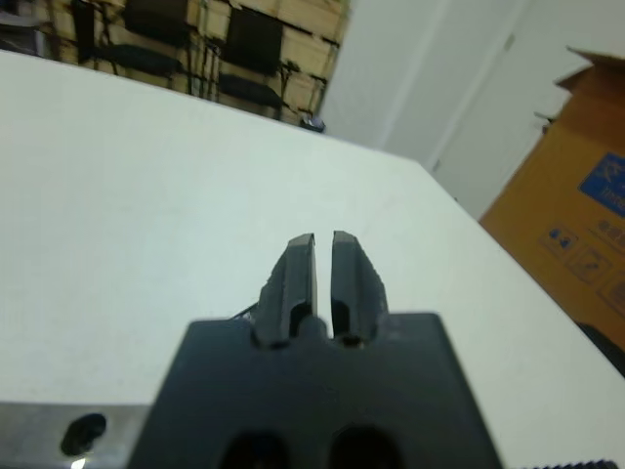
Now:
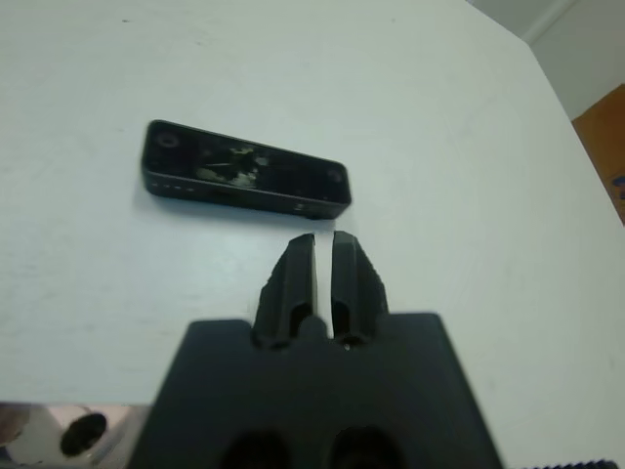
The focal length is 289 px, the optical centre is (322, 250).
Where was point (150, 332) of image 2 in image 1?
[152, 376]
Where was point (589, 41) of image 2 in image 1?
[487, 140]
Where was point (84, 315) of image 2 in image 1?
[113, 370]
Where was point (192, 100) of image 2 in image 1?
[174, 245]
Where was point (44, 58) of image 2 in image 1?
[83, 236]
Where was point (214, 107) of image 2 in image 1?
[187, 247]
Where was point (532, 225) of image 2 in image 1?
[428, 281]
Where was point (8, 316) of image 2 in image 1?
[69, 374]
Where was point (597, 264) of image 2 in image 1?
[493, 300]
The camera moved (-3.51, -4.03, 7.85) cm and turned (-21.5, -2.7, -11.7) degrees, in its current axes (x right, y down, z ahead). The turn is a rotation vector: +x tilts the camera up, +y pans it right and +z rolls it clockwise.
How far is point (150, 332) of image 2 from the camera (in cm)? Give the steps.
Same point in image 1: (152, 376)
Lens distortion: small
Without the rotation = (152, 376) rotated by (21.5, 2.7, 11.7) degrees = (170, 228)
Shift in y = 228 − 332 = -104 px
Pixels from centre = 228 − 250 = -22 px
Depth = (focal length × move down − pixels from centre × move ahead) ÷ shift = (289 × (-4.03) − (-22) × 7.85) ÷ (-104) = (-1164.67 − (-172.7)) ÷ (-104) = -991.97 ÷ (-104) = 9.5 cm
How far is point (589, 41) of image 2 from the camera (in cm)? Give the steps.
Same point in image 1: (487, 140)
Lens distortion: too large to triangulate
Depth ≈ 170.0 cm
